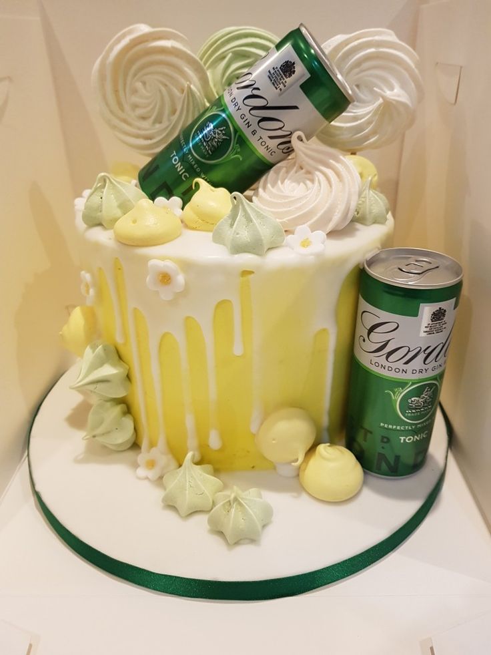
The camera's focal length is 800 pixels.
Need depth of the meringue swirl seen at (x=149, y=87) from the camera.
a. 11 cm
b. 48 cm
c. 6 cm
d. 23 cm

b

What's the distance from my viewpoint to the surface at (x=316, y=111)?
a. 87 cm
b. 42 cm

b

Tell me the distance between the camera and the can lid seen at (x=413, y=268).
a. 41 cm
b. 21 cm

a

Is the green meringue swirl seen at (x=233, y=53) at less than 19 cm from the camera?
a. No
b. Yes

a

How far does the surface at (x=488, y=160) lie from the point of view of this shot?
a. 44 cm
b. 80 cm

a

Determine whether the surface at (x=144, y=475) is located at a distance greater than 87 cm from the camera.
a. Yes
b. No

b

